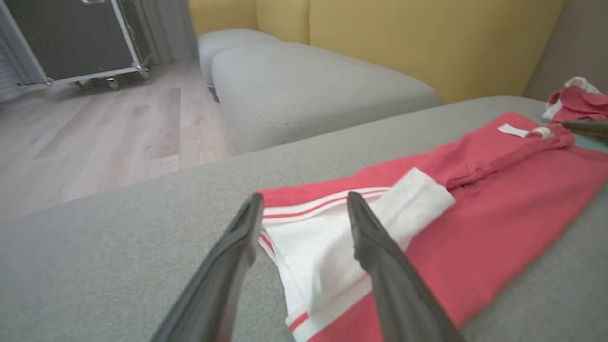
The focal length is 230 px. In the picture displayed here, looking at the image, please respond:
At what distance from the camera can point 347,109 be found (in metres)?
0.554

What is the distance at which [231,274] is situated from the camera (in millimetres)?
69

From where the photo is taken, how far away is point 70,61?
66.44 inches

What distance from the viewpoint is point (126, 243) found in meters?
0.208

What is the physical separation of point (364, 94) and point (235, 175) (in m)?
0.441

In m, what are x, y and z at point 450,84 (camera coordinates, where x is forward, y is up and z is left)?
(0.676, 0.285, -0.432)

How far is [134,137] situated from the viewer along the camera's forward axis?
1.215m

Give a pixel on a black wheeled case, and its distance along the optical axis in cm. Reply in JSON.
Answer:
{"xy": [71, 38], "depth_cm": 162.0}

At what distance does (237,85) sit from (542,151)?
74.6cm

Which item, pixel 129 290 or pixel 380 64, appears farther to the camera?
pixel 380 64

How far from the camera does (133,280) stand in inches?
6.94

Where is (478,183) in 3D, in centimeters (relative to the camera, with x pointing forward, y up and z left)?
(22.4, -0.2, -17.1)

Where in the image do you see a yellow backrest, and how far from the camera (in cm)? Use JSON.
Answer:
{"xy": [428, 38], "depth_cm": 69.9}

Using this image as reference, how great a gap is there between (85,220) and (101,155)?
112.2cm

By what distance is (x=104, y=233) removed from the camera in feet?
0.729

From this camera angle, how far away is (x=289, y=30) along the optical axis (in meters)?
1.588

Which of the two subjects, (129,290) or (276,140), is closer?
(129,290)

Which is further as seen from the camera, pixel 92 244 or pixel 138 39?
pixel 138 39

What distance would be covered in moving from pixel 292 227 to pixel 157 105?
1808 mm
